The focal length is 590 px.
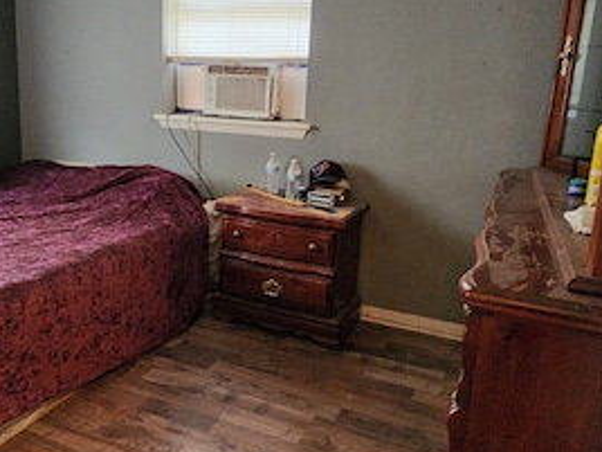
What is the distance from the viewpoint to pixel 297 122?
2930 mm

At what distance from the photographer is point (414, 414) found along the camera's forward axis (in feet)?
7.42

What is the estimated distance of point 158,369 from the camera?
2.41 metres

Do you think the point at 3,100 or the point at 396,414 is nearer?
the point at 396,414

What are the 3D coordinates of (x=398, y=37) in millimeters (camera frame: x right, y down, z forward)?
(416, -843, 2681)

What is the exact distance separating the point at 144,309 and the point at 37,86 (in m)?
1.83

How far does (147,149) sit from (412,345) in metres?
1.72

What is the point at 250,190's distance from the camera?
117 inches

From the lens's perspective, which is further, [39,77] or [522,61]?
[39,77]

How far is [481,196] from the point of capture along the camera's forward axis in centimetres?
274

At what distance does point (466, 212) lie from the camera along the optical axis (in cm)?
277

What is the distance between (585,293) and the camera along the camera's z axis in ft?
3.72

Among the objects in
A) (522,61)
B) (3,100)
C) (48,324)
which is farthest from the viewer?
(3,100)

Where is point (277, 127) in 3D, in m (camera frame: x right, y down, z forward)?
(-0.13, -0.49, 2.93)

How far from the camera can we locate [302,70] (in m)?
2.91

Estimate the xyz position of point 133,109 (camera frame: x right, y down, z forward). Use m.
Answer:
(-0.95, -0.66, 3.22)

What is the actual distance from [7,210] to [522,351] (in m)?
2.33

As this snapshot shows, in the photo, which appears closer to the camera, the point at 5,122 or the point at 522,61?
the point at 522,61

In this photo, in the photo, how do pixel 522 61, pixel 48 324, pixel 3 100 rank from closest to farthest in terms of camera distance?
pixel 48 324, pixel 522 61, pixel 3 100

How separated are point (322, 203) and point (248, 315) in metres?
0.64

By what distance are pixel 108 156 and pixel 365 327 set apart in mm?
1726

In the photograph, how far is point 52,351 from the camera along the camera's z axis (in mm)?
1974

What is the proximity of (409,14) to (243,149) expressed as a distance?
1.02 m
